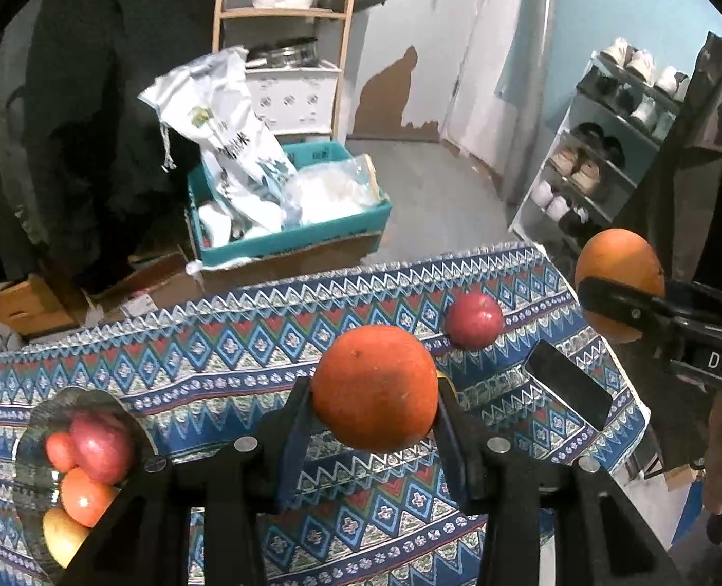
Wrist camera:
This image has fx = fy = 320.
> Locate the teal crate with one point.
(290, 234)
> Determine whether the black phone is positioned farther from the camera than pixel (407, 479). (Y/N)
Y.
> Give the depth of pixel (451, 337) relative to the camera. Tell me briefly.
Depth: 38.5 cm.
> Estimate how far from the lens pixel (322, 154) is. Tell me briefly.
Depth: 69.0 cm.
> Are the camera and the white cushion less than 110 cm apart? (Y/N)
I can't answer that: there isn't a white cushion in the photo.
